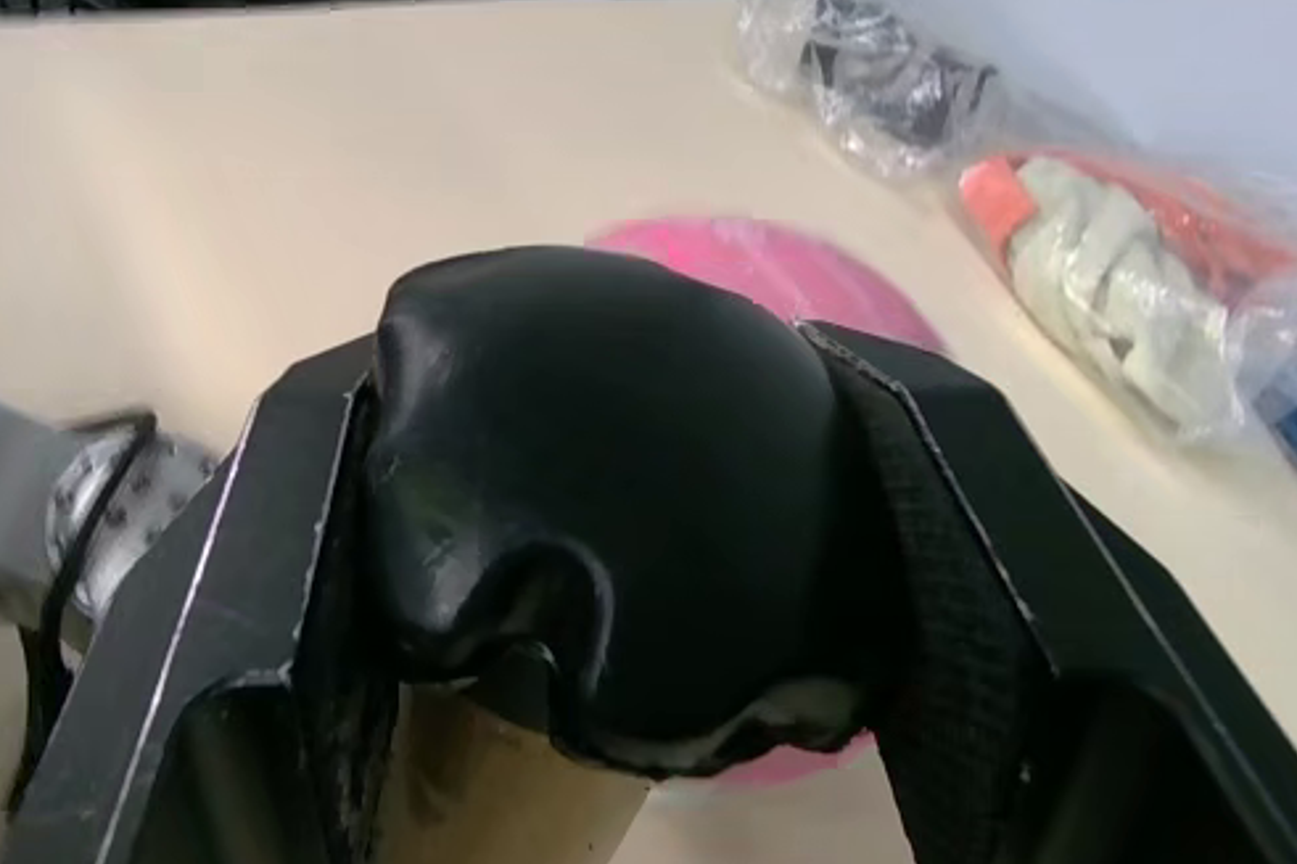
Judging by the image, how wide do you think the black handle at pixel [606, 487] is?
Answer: 3.7 centimeters
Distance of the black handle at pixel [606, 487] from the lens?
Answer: 6.6 centimeters
